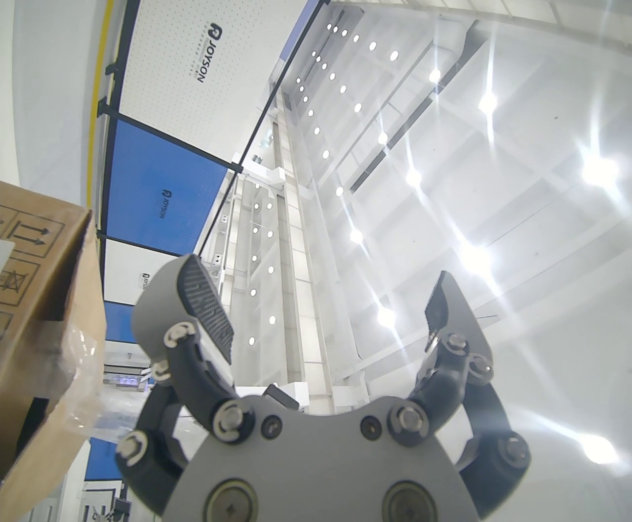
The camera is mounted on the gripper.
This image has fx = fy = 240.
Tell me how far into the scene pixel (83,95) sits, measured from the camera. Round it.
1.4 metres
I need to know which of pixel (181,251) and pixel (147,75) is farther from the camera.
pixel (181,251)
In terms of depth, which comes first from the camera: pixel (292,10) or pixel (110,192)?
pixel (292,10)
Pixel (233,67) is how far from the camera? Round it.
1.7 metres
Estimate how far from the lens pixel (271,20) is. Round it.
1.5 metres
